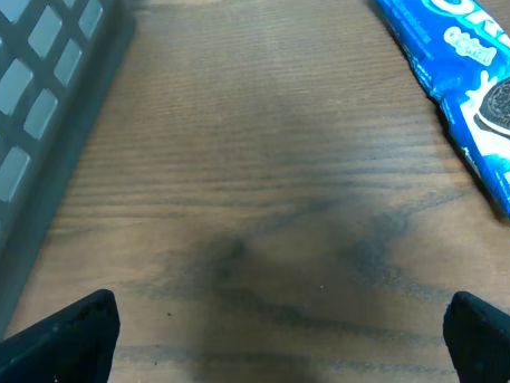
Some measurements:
lateral delta fingertips to the Oreo pack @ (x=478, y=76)
Answer in inches. Use a full sentence.
Answer:
Taken left-right from the claw, the Oreo pack is located 4.3 inches to the right.
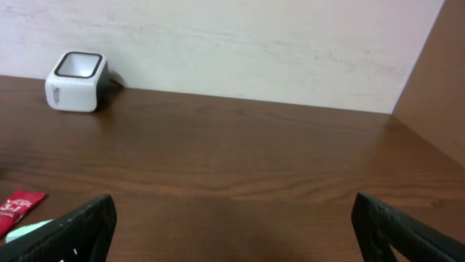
lateral delta fingertips to the red sachet
Answer in inches. Use a full sentence.
Answer:
Taken left-right from the claw, the red sachet is located 9.4 inches to the left.
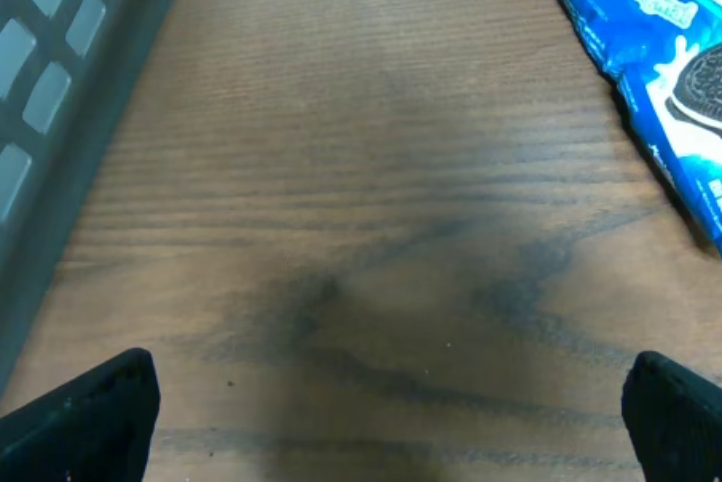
lateral delta fingertips to the oreo pack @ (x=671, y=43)
Answer in inches. Use a full sentence.
Answer:
Taken left-right from the claw, the oreo pack is located 4.3 inches to the right.
